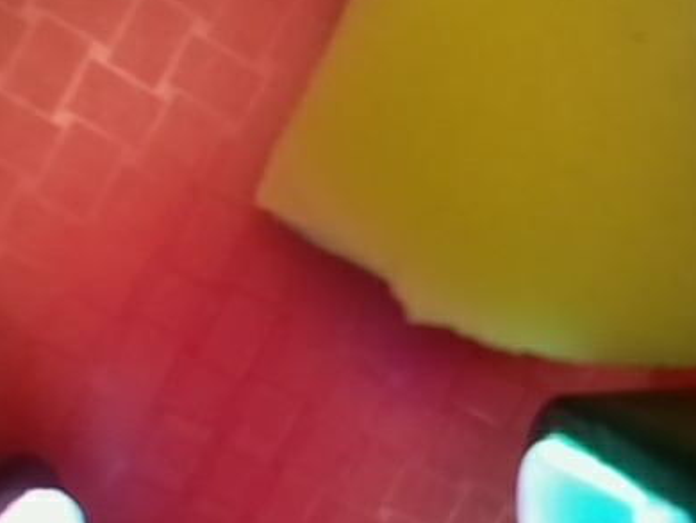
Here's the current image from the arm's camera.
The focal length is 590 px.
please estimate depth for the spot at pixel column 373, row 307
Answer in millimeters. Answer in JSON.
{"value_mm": 88}

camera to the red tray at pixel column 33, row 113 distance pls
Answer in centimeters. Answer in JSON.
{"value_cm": 7.5}

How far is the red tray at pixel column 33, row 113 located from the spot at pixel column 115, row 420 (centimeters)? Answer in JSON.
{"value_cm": 4.4}

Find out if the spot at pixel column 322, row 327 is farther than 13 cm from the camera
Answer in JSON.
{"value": false}

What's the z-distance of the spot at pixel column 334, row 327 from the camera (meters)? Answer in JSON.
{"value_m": 0.087}

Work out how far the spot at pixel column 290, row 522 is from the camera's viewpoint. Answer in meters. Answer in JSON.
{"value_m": 0.088}

